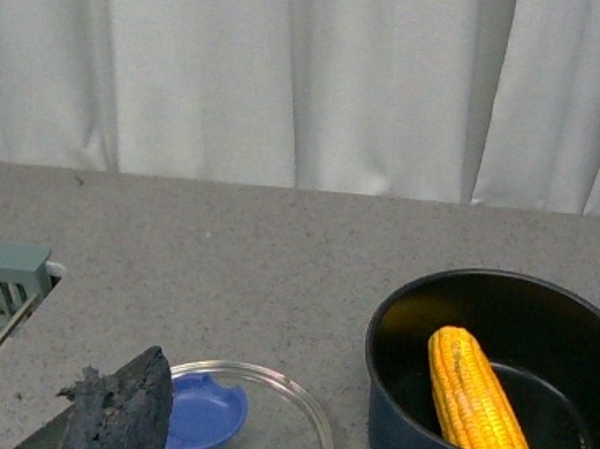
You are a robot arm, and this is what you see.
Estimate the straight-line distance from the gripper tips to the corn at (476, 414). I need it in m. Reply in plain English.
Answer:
The corn at (476, 414) is 0.296 meters away.
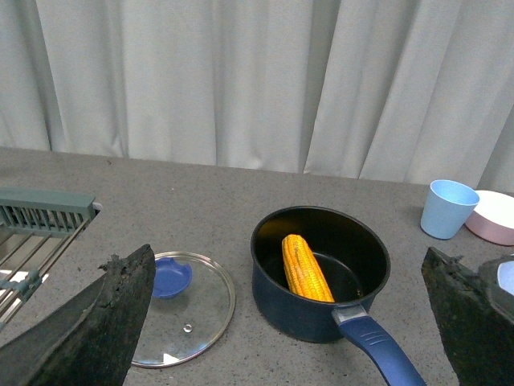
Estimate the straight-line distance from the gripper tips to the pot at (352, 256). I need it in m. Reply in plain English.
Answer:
The pot at (352, 256) is 0.382 meters away.
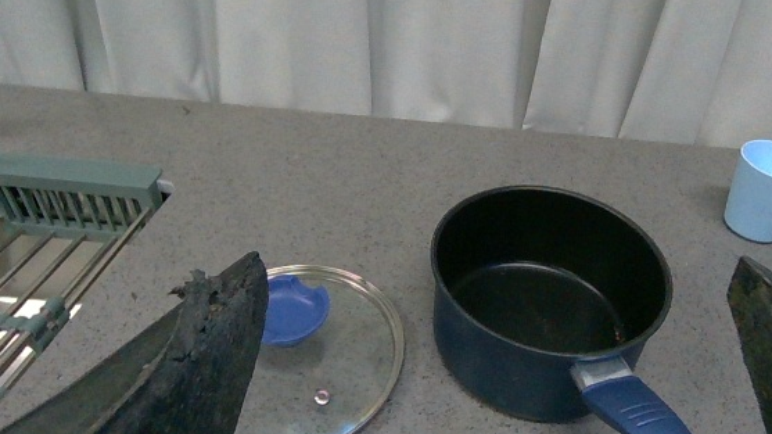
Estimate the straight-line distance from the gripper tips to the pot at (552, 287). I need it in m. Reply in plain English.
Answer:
The pot at (552, 287) is 0.389 meters away.
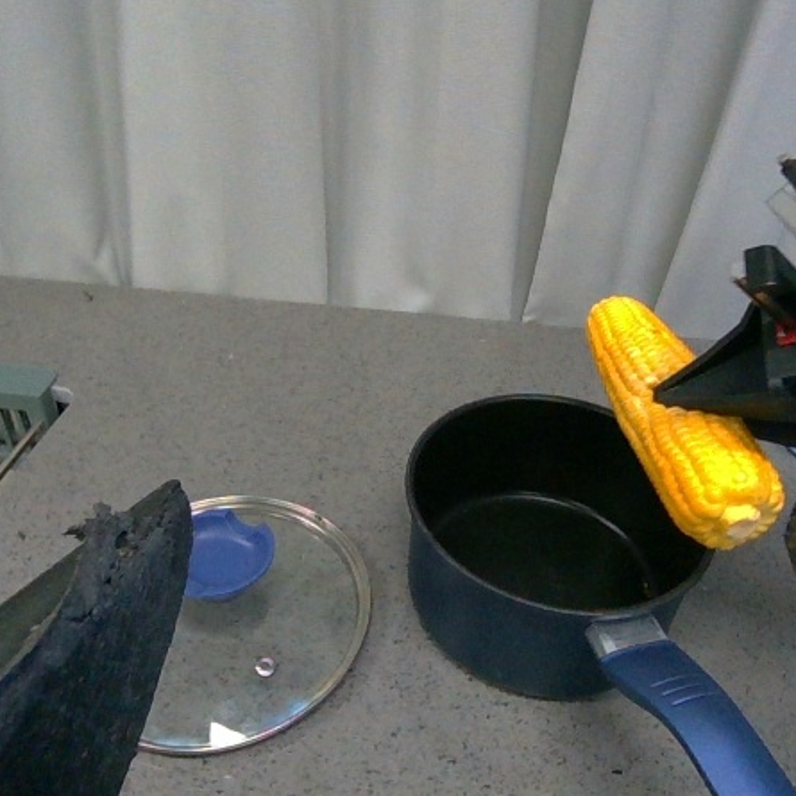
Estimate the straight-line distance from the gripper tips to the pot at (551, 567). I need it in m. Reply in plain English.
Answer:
The pot at (551, 567) is 0.366 meters away.
